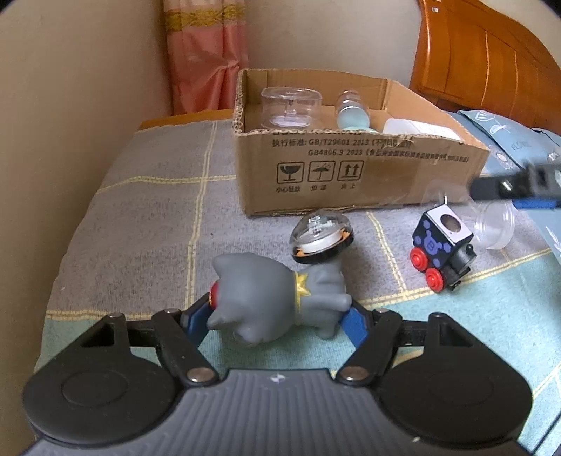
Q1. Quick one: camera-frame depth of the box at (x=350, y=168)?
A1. About 19.2 cm

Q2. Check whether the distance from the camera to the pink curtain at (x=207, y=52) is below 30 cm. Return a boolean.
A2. False

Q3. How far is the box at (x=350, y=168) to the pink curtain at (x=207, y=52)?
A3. About 61.2 cm

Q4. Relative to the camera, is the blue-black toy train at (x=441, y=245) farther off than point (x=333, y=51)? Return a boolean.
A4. False

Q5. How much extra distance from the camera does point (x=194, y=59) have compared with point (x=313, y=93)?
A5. About 27.2 cm

